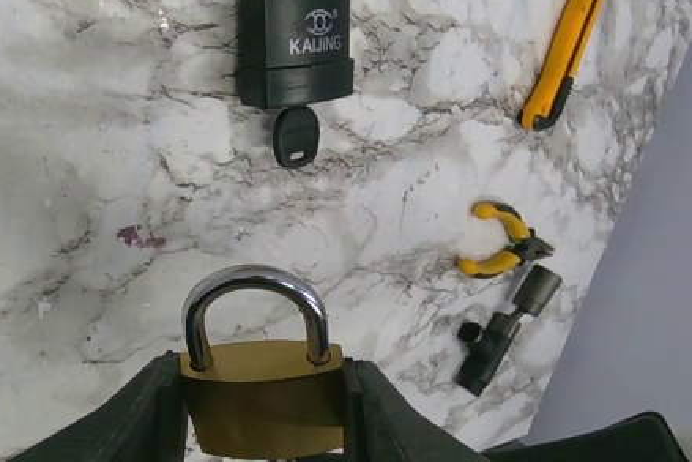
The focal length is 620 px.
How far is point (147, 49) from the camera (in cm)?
24.5
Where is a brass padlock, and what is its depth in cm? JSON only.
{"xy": [265, 399], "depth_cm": 13.3}
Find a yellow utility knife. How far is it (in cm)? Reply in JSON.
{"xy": [549, 95], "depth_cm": 44.2}
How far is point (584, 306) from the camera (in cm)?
72.0
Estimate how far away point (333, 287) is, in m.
0.384
